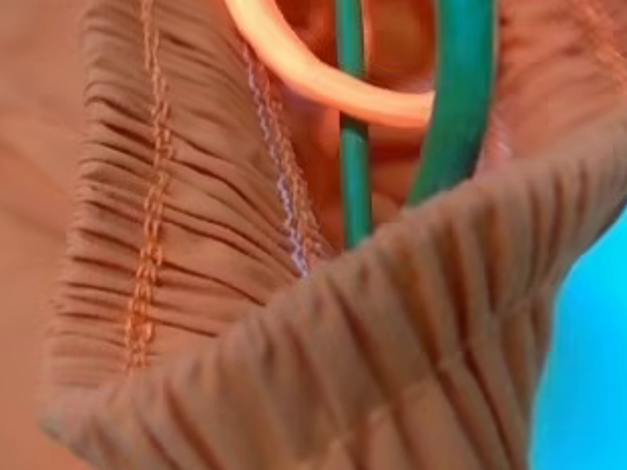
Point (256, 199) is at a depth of 9.4cm.
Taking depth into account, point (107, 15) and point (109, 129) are 1.8cm apart.
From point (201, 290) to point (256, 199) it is 1.7cm.
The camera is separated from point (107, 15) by 9.7cm.
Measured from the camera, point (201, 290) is 8.1cm away.
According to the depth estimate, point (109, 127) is 8.7cm from the camera.
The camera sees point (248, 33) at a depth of 10.7cm.
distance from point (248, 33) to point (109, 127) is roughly 2.8cm
